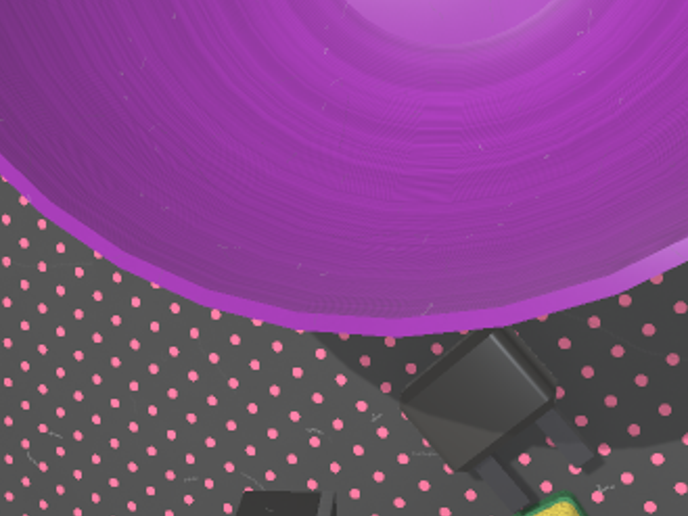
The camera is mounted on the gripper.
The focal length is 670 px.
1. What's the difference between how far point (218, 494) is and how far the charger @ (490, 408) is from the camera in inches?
About 2.0 inches
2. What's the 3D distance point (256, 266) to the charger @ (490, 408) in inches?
About 3.1 inches
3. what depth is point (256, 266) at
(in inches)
About 5.1 inches
